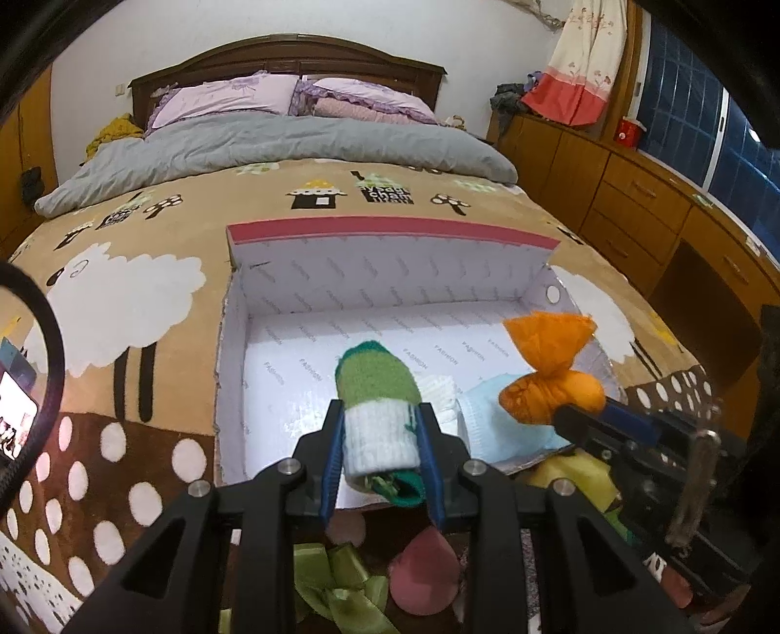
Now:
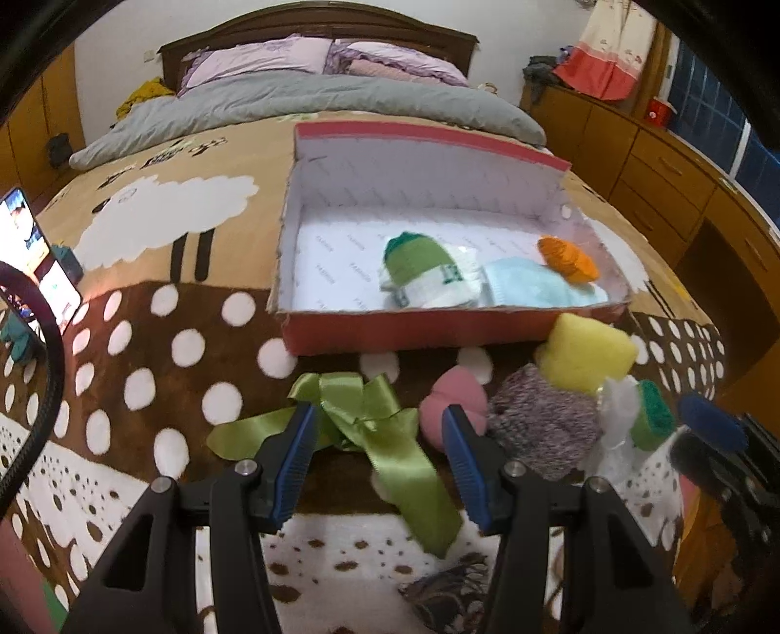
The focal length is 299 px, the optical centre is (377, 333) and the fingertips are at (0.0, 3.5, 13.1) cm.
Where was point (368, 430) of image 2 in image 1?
[338, 600]
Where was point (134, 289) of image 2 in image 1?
[82, 419]
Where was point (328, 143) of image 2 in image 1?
[271, 246]
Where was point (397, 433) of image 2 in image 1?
[365, 607]
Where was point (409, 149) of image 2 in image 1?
[369, 246]
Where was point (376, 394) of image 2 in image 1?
[343, 562]
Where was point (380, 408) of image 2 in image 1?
[350, 576]
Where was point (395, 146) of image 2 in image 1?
[352, 243]
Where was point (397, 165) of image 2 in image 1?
[354, 267]
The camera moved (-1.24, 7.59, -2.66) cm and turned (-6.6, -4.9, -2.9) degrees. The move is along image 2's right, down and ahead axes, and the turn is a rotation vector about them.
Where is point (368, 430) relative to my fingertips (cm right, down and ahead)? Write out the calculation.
Match in image 1: (338, 600)
Lens distortion: too large to triangulate
Depth by eye ≈ 15.1 cm
Right of the camera ≈ -0.4 cm
Down from the camera ≈ 5.1 cm
Offset = (right, down, depth) − fingertips = (-0.4, 5.1, 15.1) − (0.0, 3.5, 13.1) = (-0.4, 1.6, 2.0) cm
Would the fingertips close on that exact spot? no
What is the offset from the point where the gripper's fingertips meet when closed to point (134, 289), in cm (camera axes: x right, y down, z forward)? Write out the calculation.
Match in image 1: (82, 419)
Lens distortion: too large to triangulate
Depth by eye ≈ 18.9 cm
Right of the camera ≈ -20.5 cm
Down from the camera ≈ -3.7 cm
Offset = (right, down, depth) − fingertips = (-20.5, -3.7, 18.9) − (0.0, 3.5, 13.1) = (-20.5, -7.2, 5.8) cm
Would the fingertips close on that exact spot? no
